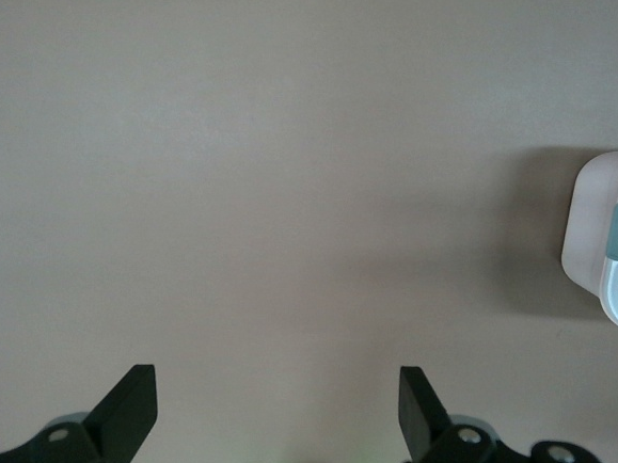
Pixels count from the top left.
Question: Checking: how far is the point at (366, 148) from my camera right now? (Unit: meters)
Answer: 0.609 meters

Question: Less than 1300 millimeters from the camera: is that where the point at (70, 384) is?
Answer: Yes

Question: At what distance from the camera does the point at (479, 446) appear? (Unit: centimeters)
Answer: 10.0 centimeters

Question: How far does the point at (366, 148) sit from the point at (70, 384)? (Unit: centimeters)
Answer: 62.8 centimeters

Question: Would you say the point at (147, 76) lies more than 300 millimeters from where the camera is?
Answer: Yes

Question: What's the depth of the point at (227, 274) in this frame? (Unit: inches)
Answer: 25.6 inches

